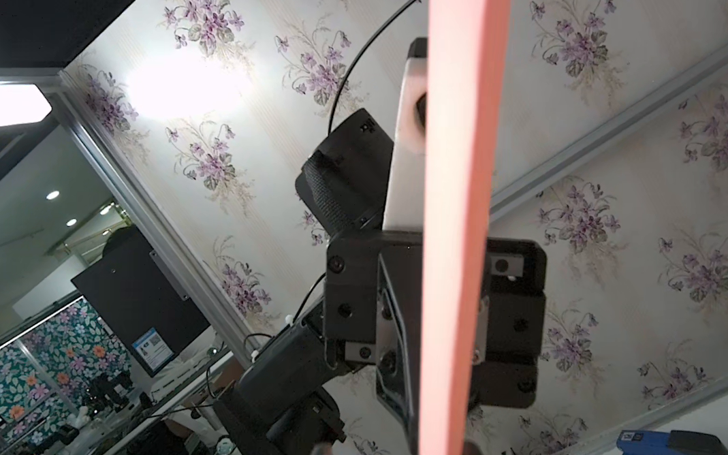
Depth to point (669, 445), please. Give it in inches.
It's roughly 23.1 inches from the lens.
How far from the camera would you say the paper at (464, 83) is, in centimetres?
Close to 5.7 centimetres.
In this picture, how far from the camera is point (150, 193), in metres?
I'd estimate 0.801 metres.
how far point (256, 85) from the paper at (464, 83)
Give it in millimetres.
About 714 millimetres apart.
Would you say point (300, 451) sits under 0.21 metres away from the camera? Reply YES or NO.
NO
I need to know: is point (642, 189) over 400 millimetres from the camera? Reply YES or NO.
YES
